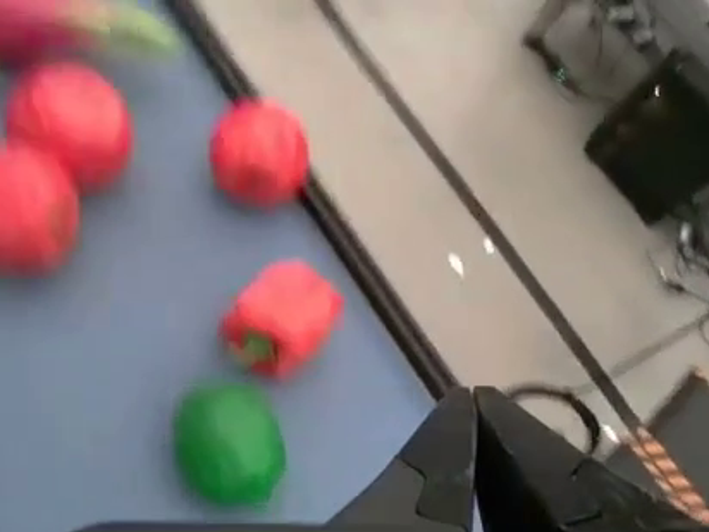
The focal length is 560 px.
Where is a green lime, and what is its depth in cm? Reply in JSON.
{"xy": [231, 453], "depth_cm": 33.5}
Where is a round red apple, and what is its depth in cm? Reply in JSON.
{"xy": [2, 204], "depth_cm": 33.1}
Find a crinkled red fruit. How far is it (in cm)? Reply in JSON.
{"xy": [258, 143], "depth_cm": 44.1}
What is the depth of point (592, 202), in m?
2.27
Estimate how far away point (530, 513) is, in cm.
6.7
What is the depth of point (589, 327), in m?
1.92
